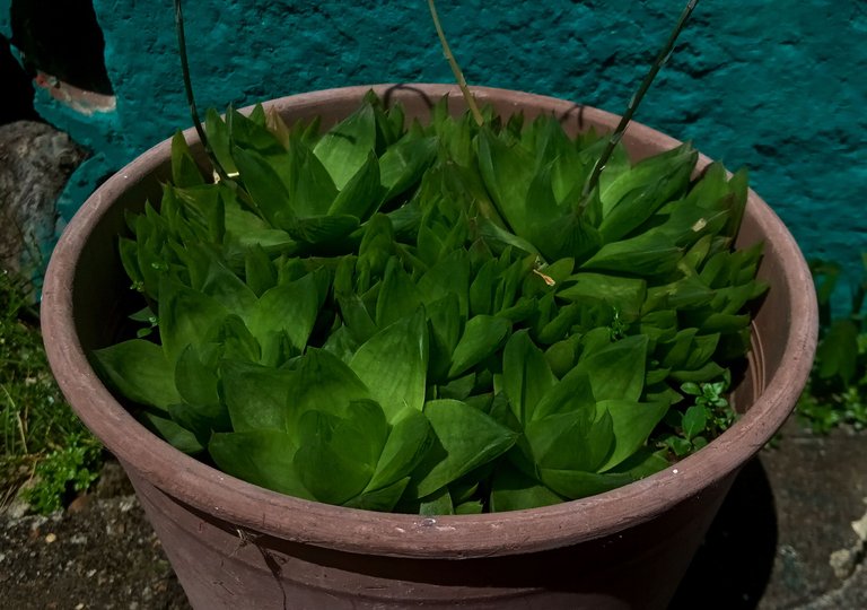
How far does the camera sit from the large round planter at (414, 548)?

50.0 cm

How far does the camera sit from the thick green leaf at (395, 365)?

54.4 cm

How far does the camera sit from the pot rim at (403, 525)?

50.1 cm

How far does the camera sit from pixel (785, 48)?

76.0 cm

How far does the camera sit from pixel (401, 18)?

76.8 cm

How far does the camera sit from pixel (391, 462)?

52.8 cm

